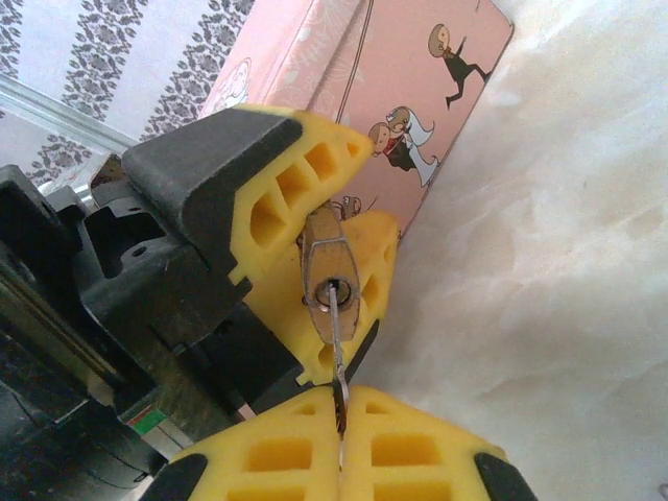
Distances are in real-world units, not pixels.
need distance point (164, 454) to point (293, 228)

about 5.9 cm

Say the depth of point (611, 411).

about 10.1 cm

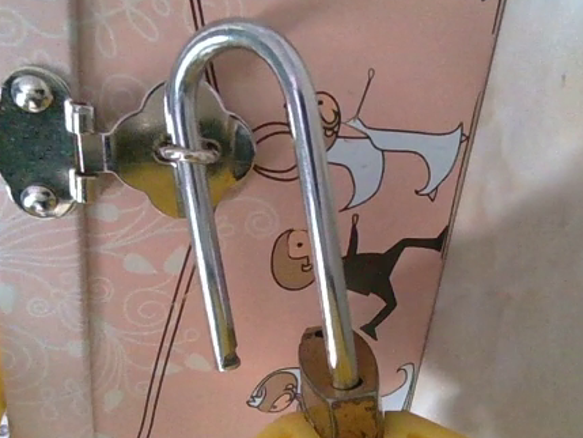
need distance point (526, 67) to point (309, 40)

about 3.9 cm

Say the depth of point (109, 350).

about 11.1 cm

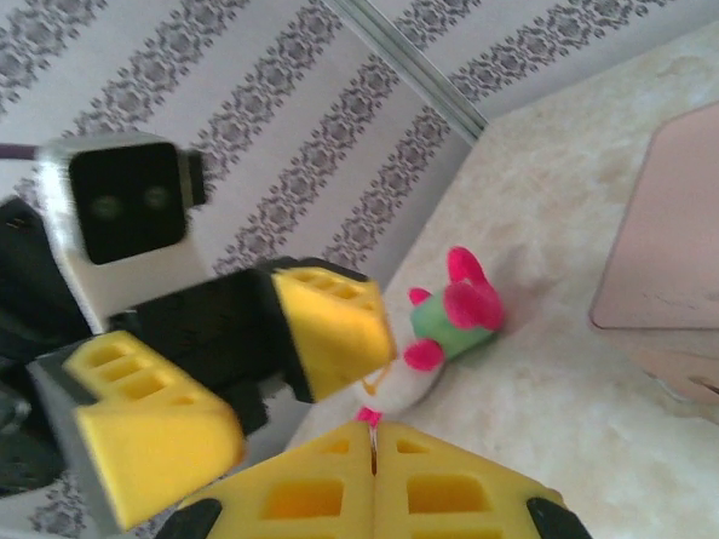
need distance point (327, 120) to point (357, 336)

about 69.7 cm

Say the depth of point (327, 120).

about 80.9 cm

